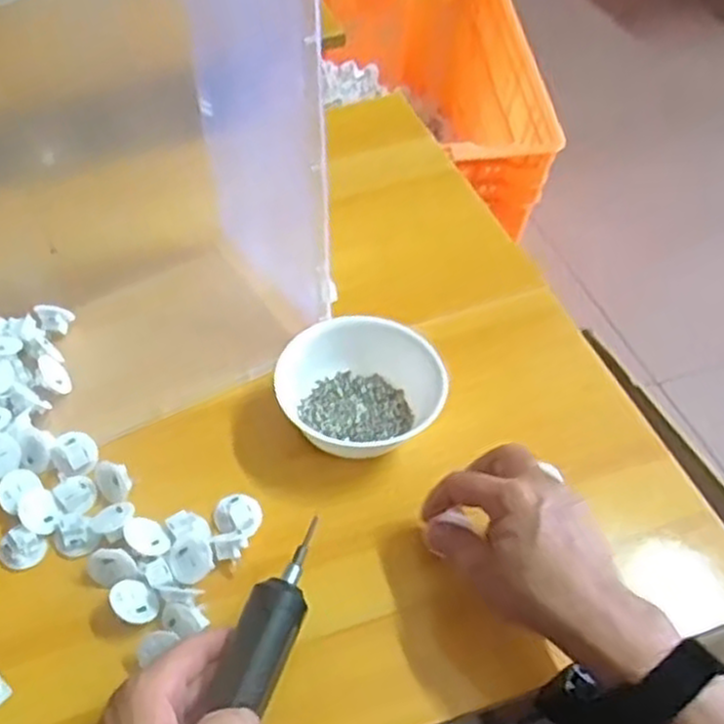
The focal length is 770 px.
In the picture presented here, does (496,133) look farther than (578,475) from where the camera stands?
Yes

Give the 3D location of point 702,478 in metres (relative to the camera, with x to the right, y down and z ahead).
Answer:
(0.406, 0.154, 1.011)

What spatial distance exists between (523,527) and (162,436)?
265mm

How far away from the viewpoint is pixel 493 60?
1328 millimetres

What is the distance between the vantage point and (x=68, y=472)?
520 mm

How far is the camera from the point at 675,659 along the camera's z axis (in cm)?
40.1

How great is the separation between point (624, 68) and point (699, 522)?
157.0 cm

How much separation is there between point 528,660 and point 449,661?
49 millimetres

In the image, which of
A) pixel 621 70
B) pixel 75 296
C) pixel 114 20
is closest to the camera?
pixel 114 20

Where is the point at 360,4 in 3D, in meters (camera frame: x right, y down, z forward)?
(-0.018, -0.565, 1.408)

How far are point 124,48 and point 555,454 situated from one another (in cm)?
43.7

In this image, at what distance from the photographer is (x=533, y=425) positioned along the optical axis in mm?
654

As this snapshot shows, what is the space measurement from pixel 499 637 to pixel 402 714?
0.084 metres

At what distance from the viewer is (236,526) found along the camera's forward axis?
0.515 metres

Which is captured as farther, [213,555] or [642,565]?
[642,565]

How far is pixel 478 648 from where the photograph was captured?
0.499 metres

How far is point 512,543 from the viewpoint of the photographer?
436 mm

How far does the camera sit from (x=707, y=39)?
6.040 ft

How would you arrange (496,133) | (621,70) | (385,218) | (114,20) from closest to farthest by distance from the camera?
(114,20) → (385,218) → (496,133) → (621,70)

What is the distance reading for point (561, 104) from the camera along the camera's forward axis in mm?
2063

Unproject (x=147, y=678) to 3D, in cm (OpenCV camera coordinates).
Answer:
(-11.5, 17.3, 38.3)

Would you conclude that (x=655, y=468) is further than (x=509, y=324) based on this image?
No

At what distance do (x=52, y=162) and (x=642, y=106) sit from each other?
1.691 metres
